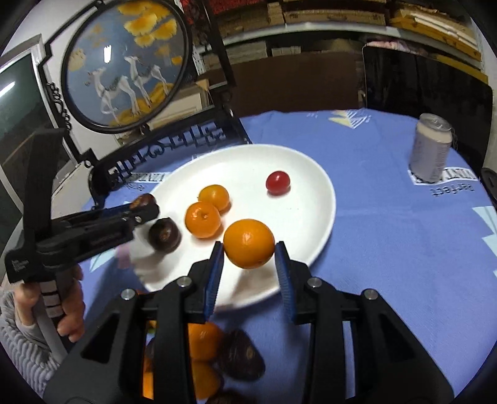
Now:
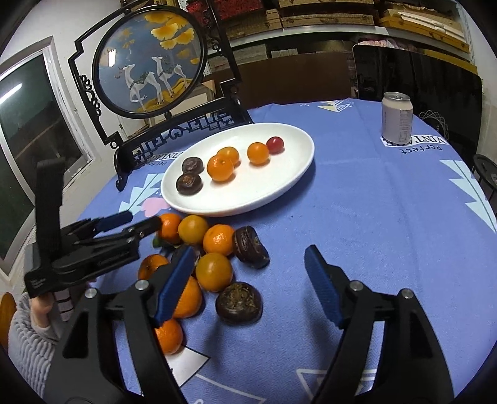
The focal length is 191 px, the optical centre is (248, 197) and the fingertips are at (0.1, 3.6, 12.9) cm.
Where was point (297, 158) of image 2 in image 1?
[310, 205]
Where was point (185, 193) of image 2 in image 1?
[159, 249]
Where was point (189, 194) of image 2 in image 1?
[164, 251]
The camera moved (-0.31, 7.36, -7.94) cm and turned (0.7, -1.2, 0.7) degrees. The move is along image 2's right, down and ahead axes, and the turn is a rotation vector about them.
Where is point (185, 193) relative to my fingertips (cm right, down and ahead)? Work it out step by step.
Same point in image 1: (159, 249)
Lens distortion: too large to triangulate
Depth by eye ≈ 28.9 cm
Right of the camera ≈ -10.0 cm
Down from the camera ≈ -0.6 cm
Offset = (right, down, depth) - fingertips = (-10.0, -0.6, 28.9) - (0.1, 3.6, 12.9) = (-10.1, -4.2, 16.0) cm
Would closing now pinch that exact spot? no
